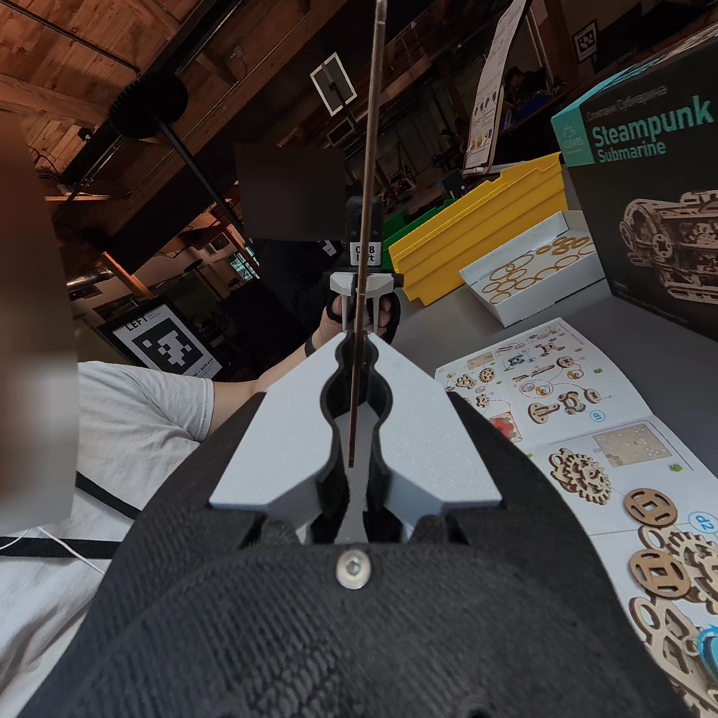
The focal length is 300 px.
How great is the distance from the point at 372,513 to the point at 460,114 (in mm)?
6530

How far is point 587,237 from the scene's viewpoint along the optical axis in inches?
16.09

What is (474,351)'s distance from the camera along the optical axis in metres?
0.359

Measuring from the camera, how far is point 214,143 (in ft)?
14.725

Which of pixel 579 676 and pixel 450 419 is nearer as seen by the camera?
pixel 579 676

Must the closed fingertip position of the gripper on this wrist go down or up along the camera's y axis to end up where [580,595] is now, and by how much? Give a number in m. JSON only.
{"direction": "down", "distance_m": 0.053}

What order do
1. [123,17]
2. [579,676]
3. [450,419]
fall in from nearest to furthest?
[579,676] → [450,419] → [123,17]

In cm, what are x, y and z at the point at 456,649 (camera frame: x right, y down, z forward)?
(1.4, 4.0, 4.2)

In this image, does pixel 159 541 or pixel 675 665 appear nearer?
pixel 159 541

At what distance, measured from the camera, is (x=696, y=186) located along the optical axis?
15.5 centimetres

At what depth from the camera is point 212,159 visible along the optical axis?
180.81 inches

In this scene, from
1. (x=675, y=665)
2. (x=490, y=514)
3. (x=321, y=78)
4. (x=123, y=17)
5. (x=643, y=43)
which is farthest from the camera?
(x=123, y=17)

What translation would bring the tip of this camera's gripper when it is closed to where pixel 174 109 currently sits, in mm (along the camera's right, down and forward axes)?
(-974, -1308, 1439)

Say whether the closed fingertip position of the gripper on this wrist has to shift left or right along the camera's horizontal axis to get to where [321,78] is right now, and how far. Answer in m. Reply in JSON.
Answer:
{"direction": "left", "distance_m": 0.282}

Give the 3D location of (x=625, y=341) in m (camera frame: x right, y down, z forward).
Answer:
(0.216, -0.014, 0.244)

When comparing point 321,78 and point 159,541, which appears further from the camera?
point 321,78

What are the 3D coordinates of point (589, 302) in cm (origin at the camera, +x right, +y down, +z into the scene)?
(23.5, -5.7, 30.7)

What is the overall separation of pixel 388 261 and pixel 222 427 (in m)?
0.764

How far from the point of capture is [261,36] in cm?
385.4

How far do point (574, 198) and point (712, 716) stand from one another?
0.672 meters

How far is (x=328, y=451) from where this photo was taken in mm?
75

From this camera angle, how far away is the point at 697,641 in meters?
0.117

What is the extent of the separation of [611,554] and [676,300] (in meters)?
0.185

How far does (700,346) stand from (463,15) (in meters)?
6.717

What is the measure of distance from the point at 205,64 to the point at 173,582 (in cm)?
501.9

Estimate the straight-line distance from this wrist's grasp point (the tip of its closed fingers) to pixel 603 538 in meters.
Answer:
0.166

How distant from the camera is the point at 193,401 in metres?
0.486
